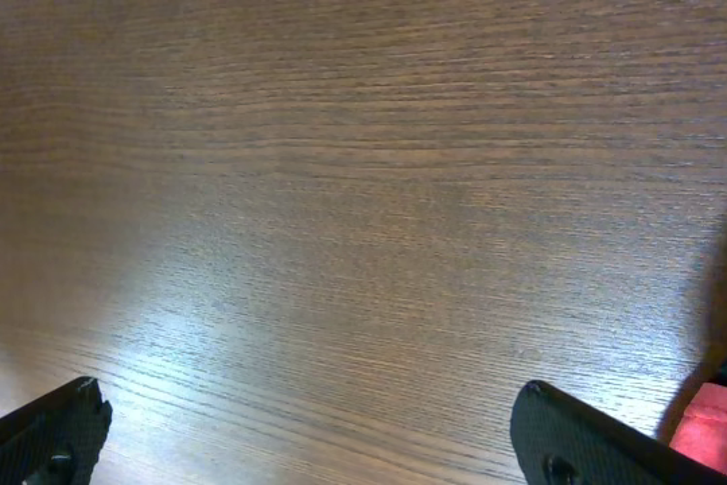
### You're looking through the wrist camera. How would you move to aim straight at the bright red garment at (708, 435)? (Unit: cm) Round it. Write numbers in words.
Right sixteen centimetres, down seven centimetres

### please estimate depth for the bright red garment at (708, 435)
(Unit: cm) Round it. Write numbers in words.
Eighteen centimetres

